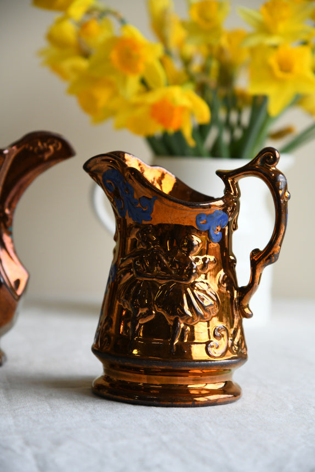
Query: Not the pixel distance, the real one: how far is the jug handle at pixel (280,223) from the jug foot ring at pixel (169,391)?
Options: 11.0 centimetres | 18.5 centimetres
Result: 11.0 centimetres
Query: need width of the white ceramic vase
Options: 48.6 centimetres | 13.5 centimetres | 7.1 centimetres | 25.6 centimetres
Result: 13.5 centimetres
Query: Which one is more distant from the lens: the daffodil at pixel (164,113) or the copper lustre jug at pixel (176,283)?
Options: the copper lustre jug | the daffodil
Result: the daffodil
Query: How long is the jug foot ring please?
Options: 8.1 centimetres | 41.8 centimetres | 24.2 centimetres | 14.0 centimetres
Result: 8.1 centimetres
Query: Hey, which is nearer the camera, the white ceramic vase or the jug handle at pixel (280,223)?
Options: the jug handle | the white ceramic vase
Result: the jug handle
